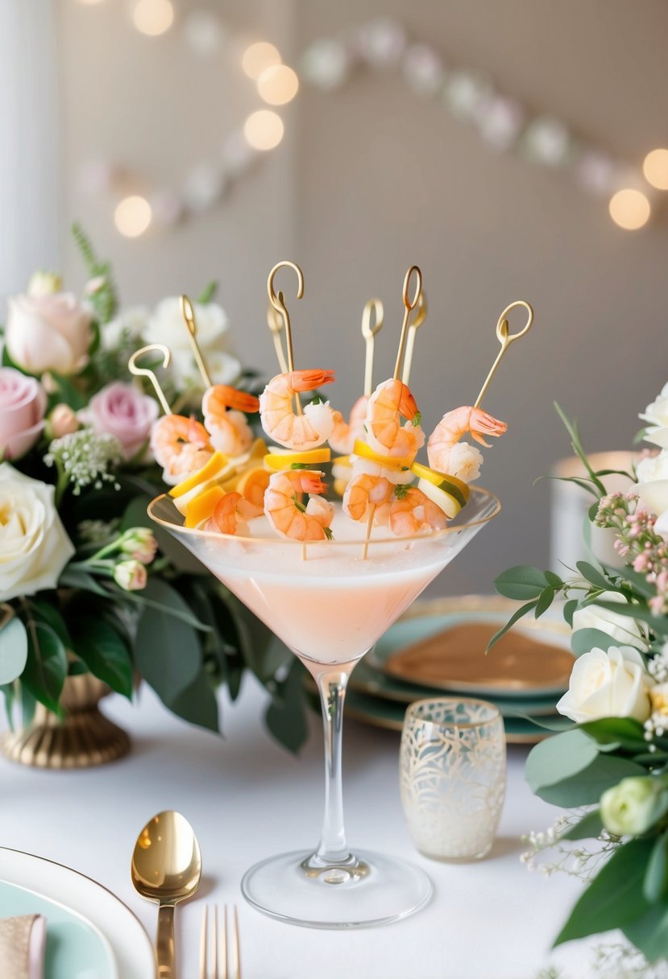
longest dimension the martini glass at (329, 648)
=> 7.1 inches.
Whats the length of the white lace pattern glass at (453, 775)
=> 2.9 inches.
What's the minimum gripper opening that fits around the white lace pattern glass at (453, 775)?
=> 1.8 inches.
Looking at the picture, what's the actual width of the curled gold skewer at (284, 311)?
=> 0.4 inches.
